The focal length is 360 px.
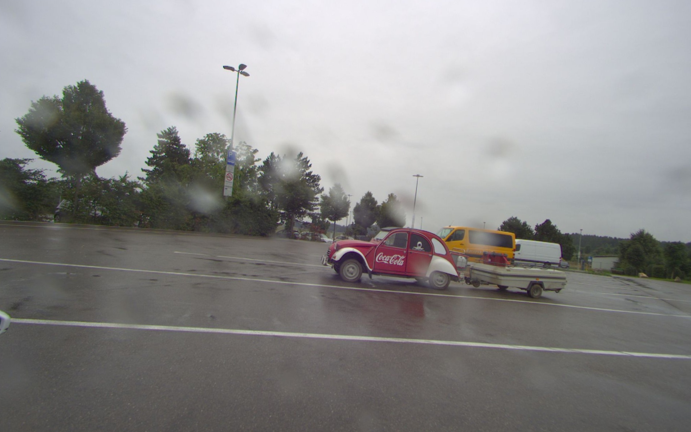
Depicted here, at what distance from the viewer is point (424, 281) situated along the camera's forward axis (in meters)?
10.5

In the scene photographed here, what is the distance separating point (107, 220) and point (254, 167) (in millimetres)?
40886

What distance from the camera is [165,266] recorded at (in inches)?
311

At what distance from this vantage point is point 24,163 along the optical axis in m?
14.6

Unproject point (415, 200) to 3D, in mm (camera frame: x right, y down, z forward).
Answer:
(9639, -2063, 49109)

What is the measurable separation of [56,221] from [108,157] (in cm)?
349

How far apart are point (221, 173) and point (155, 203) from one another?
87.5 feet

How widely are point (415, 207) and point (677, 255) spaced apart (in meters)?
37.7

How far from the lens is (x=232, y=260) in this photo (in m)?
10.6

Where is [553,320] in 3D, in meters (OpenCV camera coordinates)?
(4.23, 2.04, 7.21)

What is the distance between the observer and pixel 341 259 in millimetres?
8971

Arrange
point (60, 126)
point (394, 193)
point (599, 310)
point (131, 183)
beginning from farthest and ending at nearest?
point (394, 193) → point (131, 183) → point (60, 126) → point (599, 310)

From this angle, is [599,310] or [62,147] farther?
[62,147]

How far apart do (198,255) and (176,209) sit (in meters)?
10.7

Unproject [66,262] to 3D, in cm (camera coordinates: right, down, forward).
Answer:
(-567, 91, 731)

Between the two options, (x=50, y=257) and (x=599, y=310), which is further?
(x=599, y=310)

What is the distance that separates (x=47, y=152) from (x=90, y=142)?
8.49ft

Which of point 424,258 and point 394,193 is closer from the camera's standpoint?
point 424,258

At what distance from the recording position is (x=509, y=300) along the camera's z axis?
8968mm

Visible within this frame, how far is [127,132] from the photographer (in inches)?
687

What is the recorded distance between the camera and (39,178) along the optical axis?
50.6 ft

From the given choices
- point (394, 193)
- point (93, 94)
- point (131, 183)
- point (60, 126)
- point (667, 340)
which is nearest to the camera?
point (667, 340)

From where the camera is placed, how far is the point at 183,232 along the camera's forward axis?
737 inches
